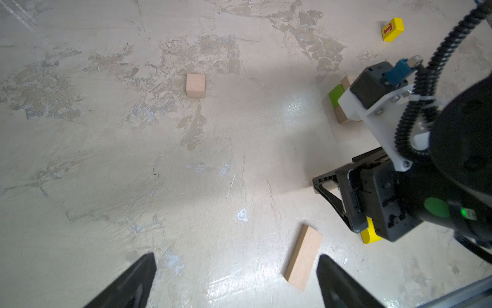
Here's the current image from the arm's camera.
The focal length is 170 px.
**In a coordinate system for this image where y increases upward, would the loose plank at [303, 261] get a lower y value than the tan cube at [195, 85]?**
Yes.

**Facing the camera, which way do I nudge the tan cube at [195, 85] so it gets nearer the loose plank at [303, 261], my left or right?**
Left.

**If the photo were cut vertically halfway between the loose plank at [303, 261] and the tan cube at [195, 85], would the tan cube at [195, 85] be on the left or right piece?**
Left.

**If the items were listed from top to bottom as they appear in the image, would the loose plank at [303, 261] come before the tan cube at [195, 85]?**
No.

